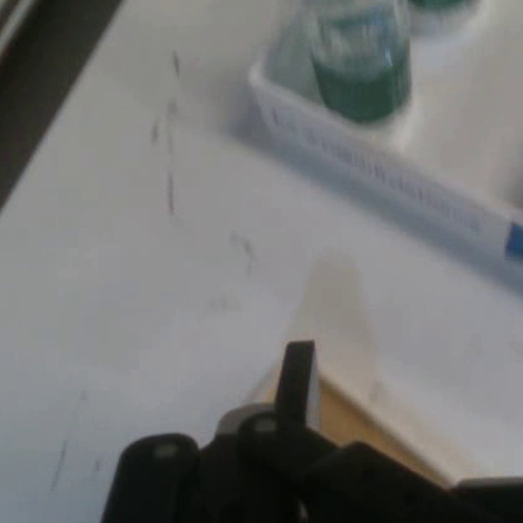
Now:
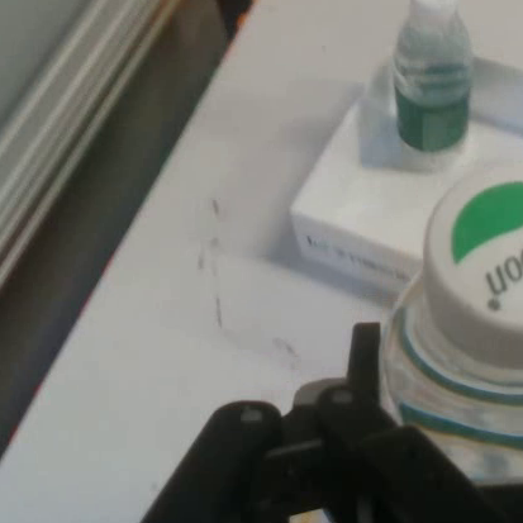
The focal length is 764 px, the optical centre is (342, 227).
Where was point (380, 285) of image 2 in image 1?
[358, 176]
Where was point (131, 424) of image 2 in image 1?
[64, 316]
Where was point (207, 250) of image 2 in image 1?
[162, 117]
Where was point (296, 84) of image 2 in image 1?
out of view
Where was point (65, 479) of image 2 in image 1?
out of view
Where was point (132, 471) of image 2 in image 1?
[63, 368]
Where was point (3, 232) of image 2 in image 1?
out of view
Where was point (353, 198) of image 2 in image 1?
hidden
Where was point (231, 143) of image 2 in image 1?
out of view
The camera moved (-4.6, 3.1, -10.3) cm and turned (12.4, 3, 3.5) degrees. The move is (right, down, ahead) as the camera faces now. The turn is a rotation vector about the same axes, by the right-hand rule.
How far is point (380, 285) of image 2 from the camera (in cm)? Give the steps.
In image 1: (358, 176)
Lens distortion: small
Corrected for the turn = (358, 176) rotated by (-12.4, -3, -3.5) degrees = (320, 343)
Shift in x = 320 - 380 = -60 px
Pixels from centre = 320 - 342 = -22 px
Depth = (focal length * move right - pixels from centre * move ahead) / shift = (764 * (-4.6) - (-22) * (-10.3)) / (-60) = (-3514.4 - 226.6) / (-60) = -3741 / (-60) = 62.4 cm
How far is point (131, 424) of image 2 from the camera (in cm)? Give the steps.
In image 1: (64, 316)
Lens distortion: small
Corrected for the turn = (64, 316) rotated by (-12.4, -3, -3.5) degrees = (13, 514)
Shift in x = 13 - 131 = -118 px
Pixels from centre = 13 - 342 = -329 px
Depth = (focal length * move right - pixels from centre * move ahead) / shift = (764 * (-4.6) - (-329) * (-10.3)) / (-118) = (-3514.4 - 3388.7) / (-118) = -6903.1 / (-118) = 58.5 cm
